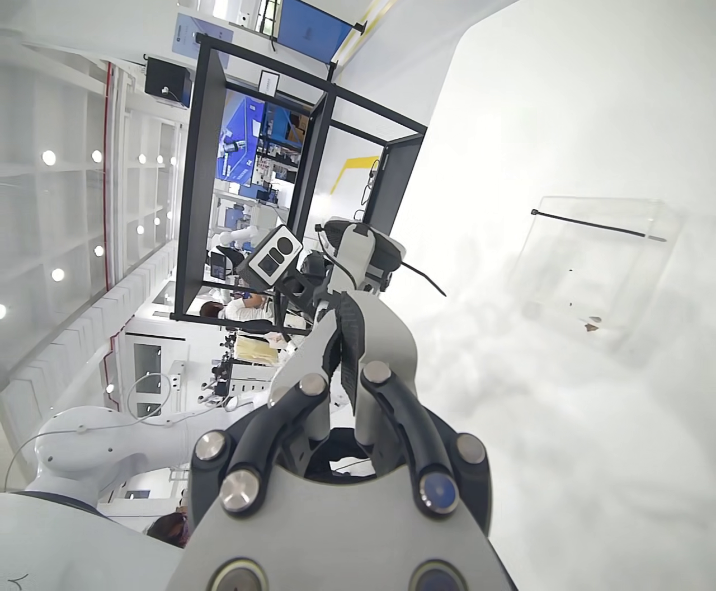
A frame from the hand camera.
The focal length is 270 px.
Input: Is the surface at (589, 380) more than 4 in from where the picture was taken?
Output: yes
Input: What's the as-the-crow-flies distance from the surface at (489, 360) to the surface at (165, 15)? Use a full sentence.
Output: The actual distance between the surface at (489, 360) and the surface at (165, 15) is close to 129.2 in.
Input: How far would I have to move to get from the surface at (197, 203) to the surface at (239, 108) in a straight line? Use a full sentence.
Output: The surface at (197, 203) and the surface at (239, 108) sit about 82.9 in from each other.
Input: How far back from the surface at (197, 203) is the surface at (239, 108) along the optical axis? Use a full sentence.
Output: Along the optical axis, the surface at (239, 108) lies beyond the surface at (197, 203) by 61.2 in.
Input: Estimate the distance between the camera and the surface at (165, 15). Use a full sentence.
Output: The surface at (165, 15) appears at a camera distance of 77.8 in.
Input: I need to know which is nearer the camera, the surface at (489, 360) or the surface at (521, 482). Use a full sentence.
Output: When the surface at (489, 360) and the surface at (521, 482) are compared by distance to the camera, the closer is the surface at (521, 482).
